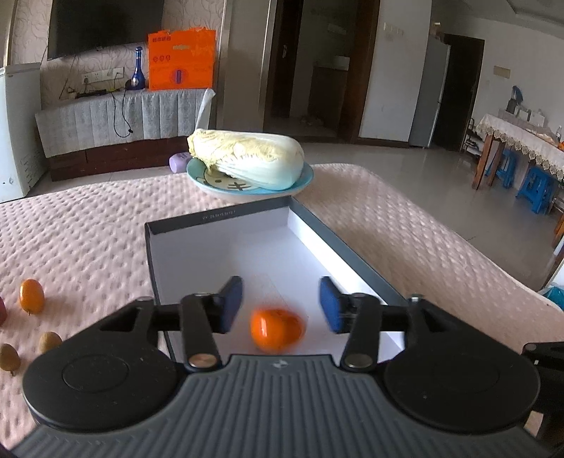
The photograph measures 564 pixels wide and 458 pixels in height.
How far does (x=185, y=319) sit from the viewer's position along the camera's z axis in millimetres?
79

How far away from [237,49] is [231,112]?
51.8 centimetres

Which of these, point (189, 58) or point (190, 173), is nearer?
point (190, 173)

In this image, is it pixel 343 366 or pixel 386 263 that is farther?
pixel 386 263

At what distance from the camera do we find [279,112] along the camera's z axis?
3241mm

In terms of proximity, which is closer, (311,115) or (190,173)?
(190,173)

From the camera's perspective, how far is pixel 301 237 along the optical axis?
310 millimetres

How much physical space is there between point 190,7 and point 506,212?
332.5cm

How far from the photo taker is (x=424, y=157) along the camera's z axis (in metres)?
2.812

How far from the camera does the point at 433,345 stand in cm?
6.0

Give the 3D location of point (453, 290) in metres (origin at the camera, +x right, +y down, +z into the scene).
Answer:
(0.205, 0.084, 0.258)

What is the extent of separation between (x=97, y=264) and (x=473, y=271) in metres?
0.473

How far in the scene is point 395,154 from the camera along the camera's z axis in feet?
8.780

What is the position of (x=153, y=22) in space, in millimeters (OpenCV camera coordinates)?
(-900, -1389, 1283)

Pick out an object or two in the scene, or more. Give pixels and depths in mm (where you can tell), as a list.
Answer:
- cabbage (247, 158): 378 mm
- small orange fruit (31, 295)
- orange mandarin (276, 329): 166 mm
- blue plate (303, 181): 405 mm
- pink quilted cover (88, 225): 290 mm
- shallow white box (218, 225): 285 mm

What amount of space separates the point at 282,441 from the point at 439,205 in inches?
82.63

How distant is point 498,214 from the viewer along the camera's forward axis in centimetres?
184.9

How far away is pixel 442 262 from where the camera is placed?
0.304m
